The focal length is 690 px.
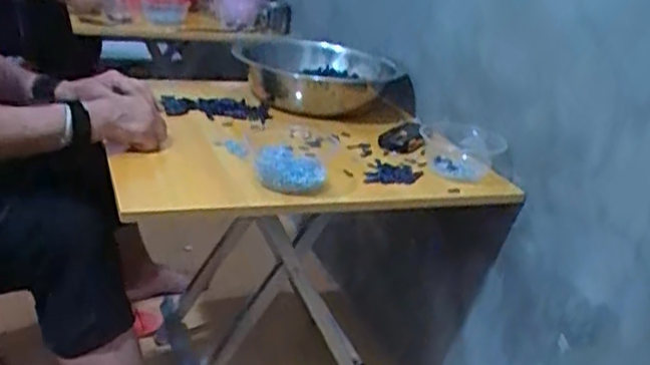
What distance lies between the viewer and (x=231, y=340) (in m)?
1.261

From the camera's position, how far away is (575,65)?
1019mm

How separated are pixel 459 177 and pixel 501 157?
0.236 feet

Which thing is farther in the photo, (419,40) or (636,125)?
(419,40)

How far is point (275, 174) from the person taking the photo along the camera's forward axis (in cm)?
94.8

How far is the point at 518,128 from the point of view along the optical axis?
1.091m

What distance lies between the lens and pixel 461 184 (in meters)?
1.061

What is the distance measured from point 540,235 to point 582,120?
0.198m

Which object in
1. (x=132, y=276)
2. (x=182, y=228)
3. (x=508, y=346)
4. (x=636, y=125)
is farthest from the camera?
(x=132, y=276)

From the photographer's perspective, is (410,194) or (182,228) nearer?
(410,194)

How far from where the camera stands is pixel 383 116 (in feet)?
4.369

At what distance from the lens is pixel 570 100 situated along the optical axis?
102.0cm

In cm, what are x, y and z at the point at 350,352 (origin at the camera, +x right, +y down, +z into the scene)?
(4.9, 32.6, 131.4)

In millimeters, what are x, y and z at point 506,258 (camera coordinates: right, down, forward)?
(300, 125, 1133)

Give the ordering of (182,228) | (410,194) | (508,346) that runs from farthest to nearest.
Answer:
(182,228) → (508,346) → (410,194)

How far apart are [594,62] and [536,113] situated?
5.23 inches

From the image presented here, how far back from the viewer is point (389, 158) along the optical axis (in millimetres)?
1130

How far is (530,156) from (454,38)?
362 millimetres

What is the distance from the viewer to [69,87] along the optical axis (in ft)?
4.145

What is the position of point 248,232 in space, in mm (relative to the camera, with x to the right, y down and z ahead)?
(-139, 90, 1242)

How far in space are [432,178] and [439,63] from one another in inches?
13.90

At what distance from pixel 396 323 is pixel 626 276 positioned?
49.2 cm

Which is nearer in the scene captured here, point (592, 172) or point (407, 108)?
point (592, 172)
